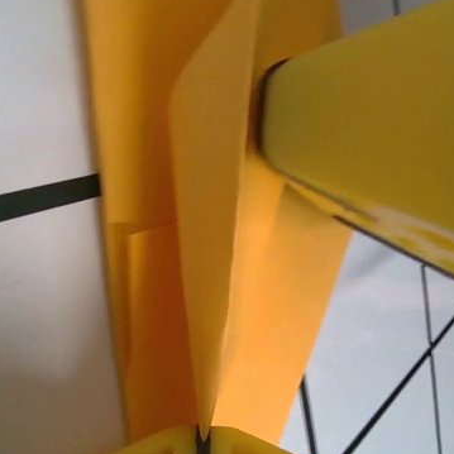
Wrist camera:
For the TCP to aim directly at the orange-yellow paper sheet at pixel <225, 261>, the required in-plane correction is 0.1 inches right and 1.5 inches up.
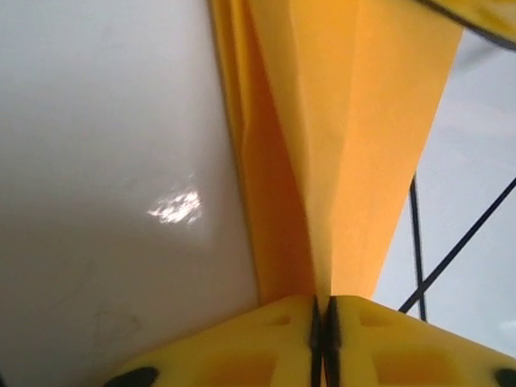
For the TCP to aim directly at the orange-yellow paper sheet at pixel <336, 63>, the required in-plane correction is 0.1 inches right and 1.7 inches up.
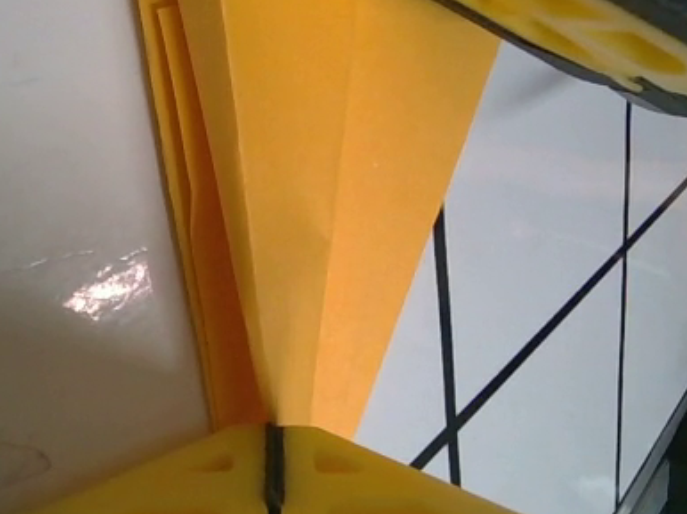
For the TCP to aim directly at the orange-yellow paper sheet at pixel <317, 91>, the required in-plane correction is 0.2 inches right and 1.7 inches up.
